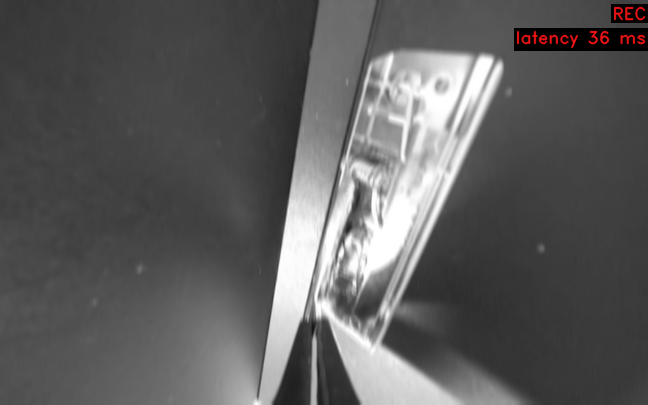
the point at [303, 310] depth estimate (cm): 11.9
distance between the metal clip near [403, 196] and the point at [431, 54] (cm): 3.8
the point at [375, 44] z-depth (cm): 6.9
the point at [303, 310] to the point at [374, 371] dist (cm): 4.1
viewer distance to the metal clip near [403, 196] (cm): 7.4
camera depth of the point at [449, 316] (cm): 7.6
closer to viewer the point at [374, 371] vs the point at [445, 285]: point at [445, 285]
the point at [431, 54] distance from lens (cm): 6.1
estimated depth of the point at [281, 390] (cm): 6.0
